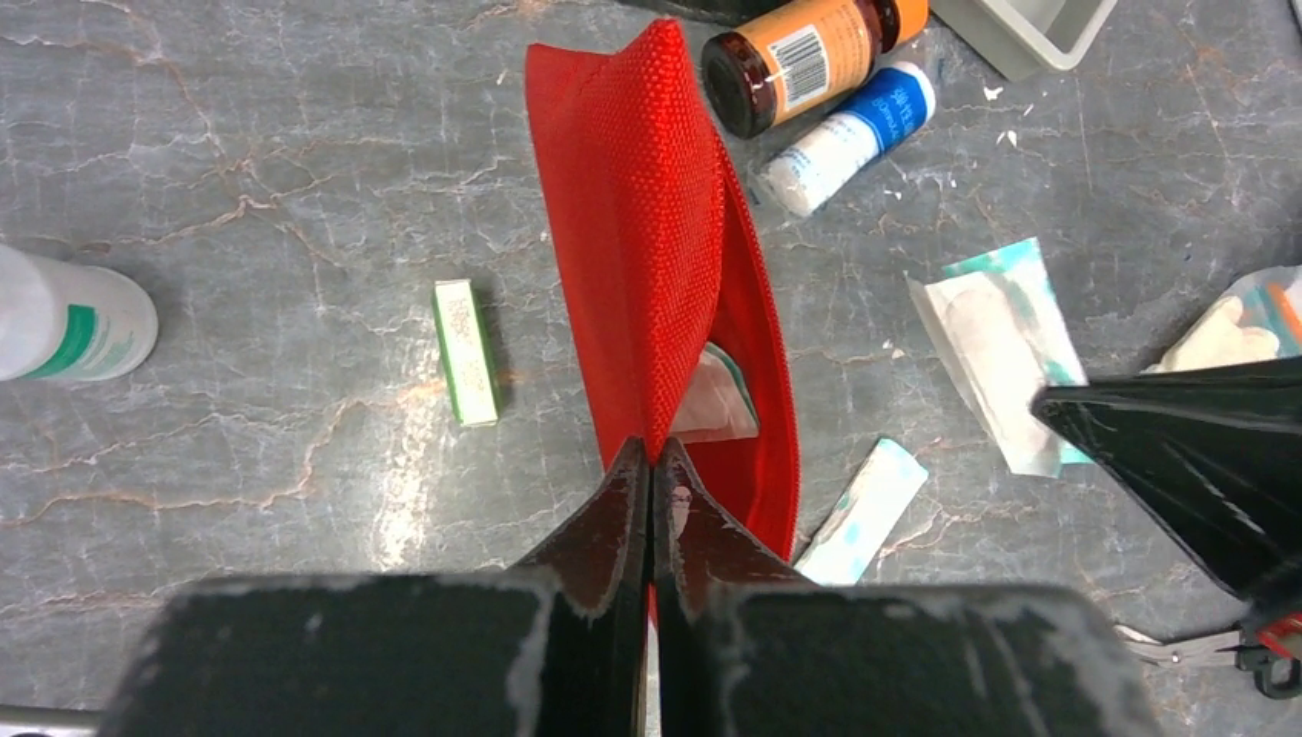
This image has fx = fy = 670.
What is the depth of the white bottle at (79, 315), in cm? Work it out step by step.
Real span ≈ 4.1 cm
Endpoints: (79, 266), (79, 380)
Apparent span = 380 - 266 = 114 px
Distance from the camera = focal length * real span / apparent span = 670 * 4.1 / 114 = 24.1 cm
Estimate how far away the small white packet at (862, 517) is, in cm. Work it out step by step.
Real span ≈ 3.1 cm
Endpoints: (839, 501), (888, 535)
Apparent span = sqrt((888 - 839)^2 + (535 - 501)^2) = 60 px
Distance from the camera = focal length * real span / apparent span = 670 * 3.1 / 60 = 34.6 cm
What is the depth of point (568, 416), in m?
0.30
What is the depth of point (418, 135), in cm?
28.7
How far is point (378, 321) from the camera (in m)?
0.29
